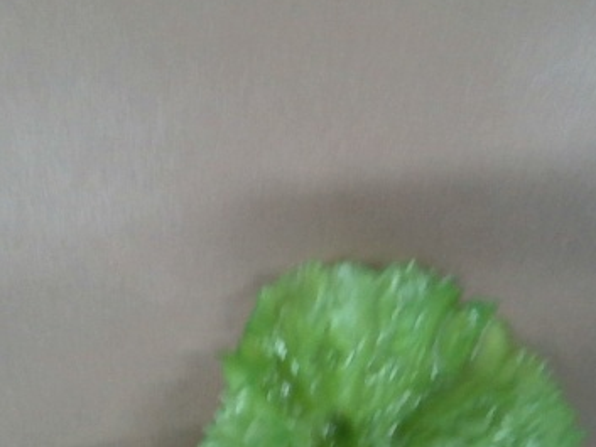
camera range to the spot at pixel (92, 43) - 0.191 m
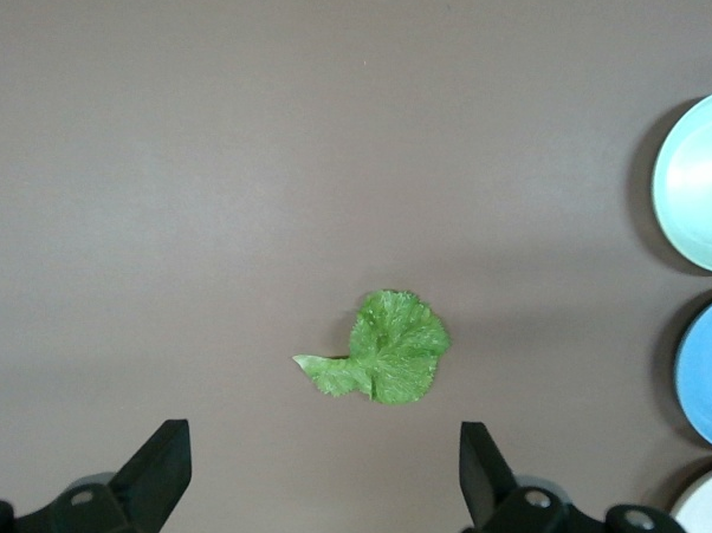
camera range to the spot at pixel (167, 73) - 0.491 m
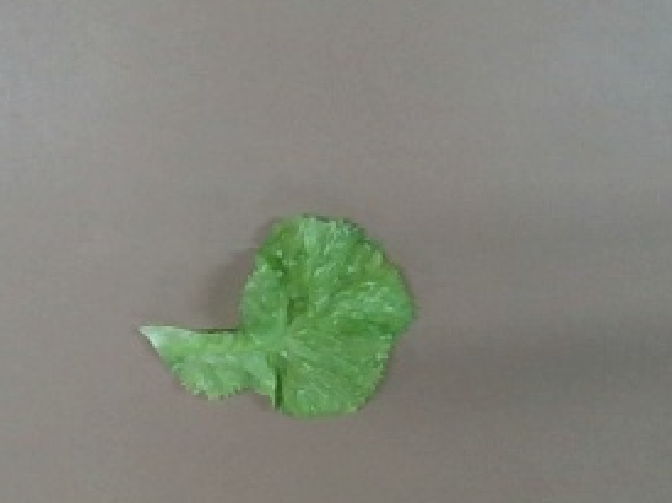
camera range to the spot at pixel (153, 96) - 0.591 m
